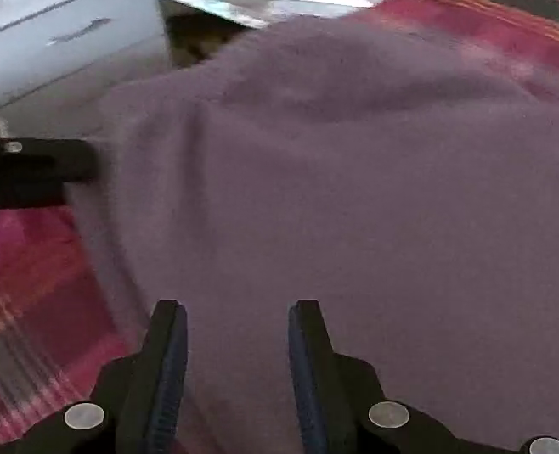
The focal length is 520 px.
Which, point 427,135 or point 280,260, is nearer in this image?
point 280,260

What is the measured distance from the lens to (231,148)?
206 mm

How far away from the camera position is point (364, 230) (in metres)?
0.180

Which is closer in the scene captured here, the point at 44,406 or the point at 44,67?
the point at 44,406

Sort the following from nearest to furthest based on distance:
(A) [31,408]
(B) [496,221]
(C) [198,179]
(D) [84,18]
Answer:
(A) [31,408], (B) [496,221], (C) [198,179], (D) [84,18]

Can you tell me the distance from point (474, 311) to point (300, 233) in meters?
0.064

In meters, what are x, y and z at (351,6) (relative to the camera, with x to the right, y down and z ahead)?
(0.094, -0.278, 0.622)

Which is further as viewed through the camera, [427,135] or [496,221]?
[427,135]

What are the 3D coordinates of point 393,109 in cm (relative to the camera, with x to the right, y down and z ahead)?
(4.9, -4.9, 21.4)

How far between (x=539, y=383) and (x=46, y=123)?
0.992 m

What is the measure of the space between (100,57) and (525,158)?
0.913m

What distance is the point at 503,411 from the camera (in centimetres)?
13.6

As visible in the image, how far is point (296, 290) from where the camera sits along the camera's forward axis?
0.167 meters

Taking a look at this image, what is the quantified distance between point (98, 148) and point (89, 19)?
791 mm

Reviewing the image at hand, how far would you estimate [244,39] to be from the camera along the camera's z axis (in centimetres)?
24.0

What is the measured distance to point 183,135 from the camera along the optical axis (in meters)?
0.209

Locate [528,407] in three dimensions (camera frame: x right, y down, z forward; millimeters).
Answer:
(73, 54, 136)

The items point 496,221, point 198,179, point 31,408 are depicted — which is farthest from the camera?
point 198,179

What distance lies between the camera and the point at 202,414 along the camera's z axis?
0.475 ft

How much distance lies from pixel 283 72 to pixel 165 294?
0.375ft

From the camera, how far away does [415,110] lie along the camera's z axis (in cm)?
21.2

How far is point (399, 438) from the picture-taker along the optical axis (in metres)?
0.075

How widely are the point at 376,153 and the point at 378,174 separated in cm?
1.1
